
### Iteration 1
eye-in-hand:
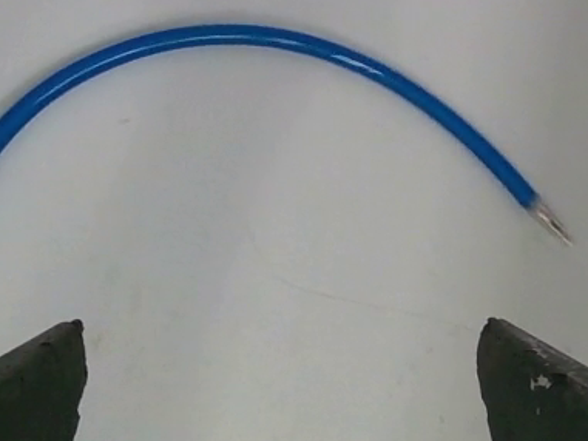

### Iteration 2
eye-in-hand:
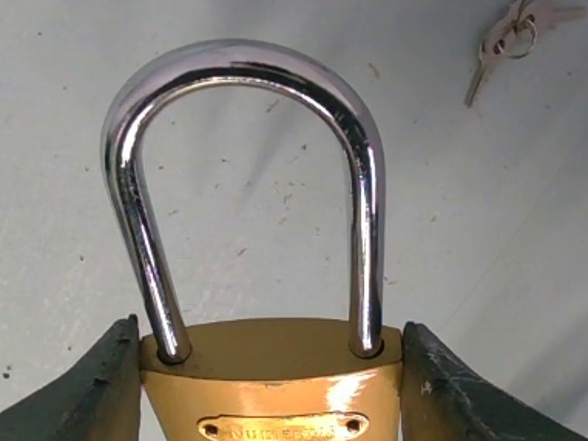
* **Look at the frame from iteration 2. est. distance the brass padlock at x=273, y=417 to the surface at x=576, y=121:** 208 mm
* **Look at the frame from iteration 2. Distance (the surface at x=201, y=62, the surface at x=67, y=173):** 122 mm
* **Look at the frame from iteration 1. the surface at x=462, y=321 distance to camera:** 399 mm
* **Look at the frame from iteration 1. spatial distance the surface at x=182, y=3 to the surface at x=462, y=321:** 260 mm
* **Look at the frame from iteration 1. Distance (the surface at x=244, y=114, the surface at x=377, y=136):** 85 mm
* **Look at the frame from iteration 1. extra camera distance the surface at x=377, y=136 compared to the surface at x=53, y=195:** 56 mm
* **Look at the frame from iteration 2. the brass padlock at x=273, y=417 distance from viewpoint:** 139 mm
